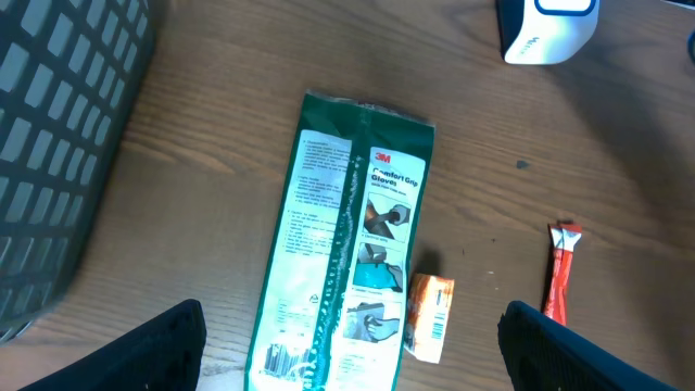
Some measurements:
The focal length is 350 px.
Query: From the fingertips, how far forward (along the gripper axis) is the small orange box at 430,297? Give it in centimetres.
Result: 17.7 centimetres
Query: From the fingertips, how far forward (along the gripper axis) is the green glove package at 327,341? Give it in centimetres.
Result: 15.1 centimetres
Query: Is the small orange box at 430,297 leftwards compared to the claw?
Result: No
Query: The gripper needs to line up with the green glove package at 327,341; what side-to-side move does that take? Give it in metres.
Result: 0.020 metres to the left
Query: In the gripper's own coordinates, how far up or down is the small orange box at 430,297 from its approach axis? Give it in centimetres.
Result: 15.2 centimetres down
